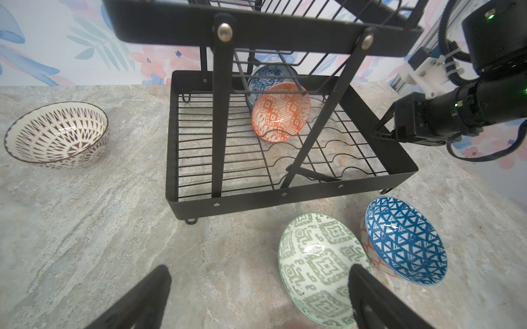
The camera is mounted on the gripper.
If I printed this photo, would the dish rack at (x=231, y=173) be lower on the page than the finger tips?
no
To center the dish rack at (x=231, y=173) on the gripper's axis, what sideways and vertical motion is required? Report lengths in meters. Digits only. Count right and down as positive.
(-0.048, 0.071)
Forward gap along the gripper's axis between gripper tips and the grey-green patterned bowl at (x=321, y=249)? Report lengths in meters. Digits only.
0.136
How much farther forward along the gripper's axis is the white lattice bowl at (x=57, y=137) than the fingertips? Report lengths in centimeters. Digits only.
22.9
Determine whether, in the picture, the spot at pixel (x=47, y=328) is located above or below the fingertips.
below
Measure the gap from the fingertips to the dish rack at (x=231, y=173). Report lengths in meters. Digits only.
0.256
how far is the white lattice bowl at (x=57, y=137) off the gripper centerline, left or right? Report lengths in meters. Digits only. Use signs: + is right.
-0.321
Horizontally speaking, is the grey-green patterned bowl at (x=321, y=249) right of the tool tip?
yes
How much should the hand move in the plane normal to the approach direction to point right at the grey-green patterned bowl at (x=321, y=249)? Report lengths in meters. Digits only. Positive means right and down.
(0.096, 0.139)
